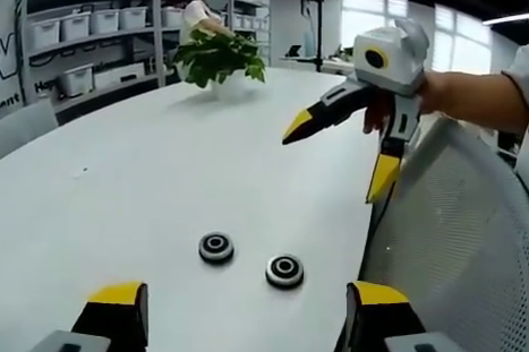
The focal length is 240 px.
Can you tell whether the small metal wheel at column 284, row 271 is broader than 3.8 in? No.
please estimate depth for the small metal wheel at column 284, row 271
Report lengths in inches. 9.9 in.
